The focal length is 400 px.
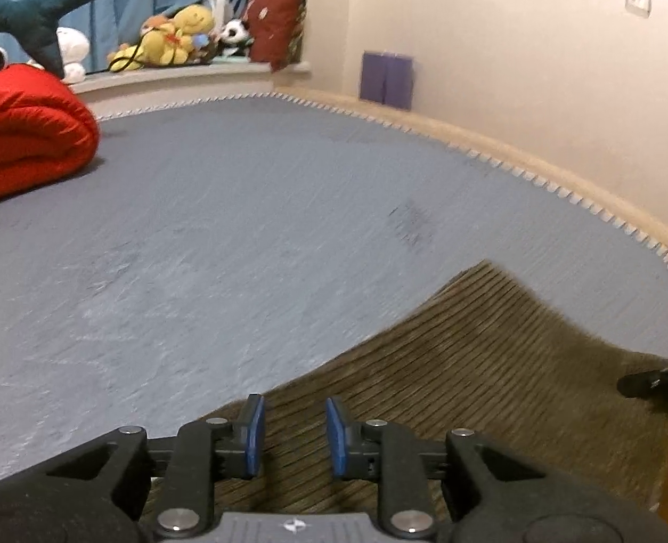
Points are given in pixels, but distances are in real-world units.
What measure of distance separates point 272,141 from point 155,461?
2.828ft

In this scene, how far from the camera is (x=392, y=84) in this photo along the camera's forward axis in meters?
1.34

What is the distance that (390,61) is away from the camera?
129.6 cm

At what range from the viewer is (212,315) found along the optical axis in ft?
1.13

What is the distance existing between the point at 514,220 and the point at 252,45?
1.28m

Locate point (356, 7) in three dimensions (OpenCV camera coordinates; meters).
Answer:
(0.120, -1.140, 1.435)

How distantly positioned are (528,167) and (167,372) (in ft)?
3.09

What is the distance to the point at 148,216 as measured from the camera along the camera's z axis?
503 mm

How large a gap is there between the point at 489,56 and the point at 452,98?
8.86 inches

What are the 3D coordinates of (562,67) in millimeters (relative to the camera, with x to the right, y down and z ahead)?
(754, -676, 1009)

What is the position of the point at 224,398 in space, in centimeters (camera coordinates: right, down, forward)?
(-7.9, 9.1, 26.9)

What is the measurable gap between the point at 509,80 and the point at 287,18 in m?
0.83

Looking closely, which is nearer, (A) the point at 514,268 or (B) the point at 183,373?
(B) the point at 183,373

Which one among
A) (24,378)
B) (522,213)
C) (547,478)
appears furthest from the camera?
(522,213)

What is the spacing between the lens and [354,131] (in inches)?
40.22

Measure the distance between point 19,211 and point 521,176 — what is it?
1077 millimetres

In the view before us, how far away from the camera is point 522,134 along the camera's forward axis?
3.944 ft

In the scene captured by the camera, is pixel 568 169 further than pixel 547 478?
Yes

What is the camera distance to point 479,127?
130.5 centimetres

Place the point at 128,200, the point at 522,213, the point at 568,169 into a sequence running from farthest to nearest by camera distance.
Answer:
the point at 568,169, the point at 522,213, the point at 128,200

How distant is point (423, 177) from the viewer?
0.75 meters

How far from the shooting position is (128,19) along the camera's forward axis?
135.9 cm

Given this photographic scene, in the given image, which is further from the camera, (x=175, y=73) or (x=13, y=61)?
(x=175, y=73)
